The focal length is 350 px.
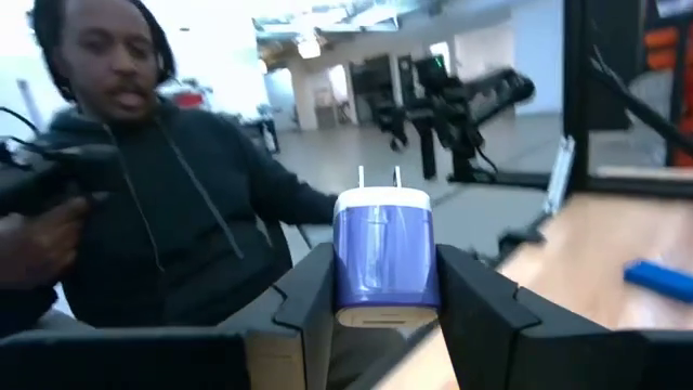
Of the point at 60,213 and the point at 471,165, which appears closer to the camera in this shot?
the point at 60,213

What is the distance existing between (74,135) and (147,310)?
0.860 feet

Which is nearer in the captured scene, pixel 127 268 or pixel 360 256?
pixel 360 256

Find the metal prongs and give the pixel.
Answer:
(397, 177)

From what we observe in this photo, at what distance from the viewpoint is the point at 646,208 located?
559 mm

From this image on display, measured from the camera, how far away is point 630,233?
1.625 ft

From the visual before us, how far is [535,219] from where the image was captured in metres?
0.594

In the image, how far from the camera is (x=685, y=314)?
334mm

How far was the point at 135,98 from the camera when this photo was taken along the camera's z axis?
19.45 inches

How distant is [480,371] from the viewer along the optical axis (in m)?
0.072

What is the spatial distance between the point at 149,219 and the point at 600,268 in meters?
0.602

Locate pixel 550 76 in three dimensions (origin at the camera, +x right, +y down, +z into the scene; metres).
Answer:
(2.621, -1.562, 4.476)

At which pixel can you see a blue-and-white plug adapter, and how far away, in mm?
[386,255], 89 mm

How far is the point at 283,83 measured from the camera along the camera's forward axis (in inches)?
190.24

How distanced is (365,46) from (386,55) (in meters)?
0.328

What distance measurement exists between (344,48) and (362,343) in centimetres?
511.2

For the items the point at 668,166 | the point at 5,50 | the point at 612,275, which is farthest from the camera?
the point at 5,50

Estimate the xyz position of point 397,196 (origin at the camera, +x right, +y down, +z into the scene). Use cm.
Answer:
(1.4, 0.0, 9.6)

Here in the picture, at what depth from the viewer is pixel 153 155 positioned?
51.7cm

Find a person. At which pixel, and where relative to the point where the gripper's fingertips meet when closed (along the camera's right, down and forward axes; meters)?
(142,185), offset (-0.307, -0.034, 0.388)
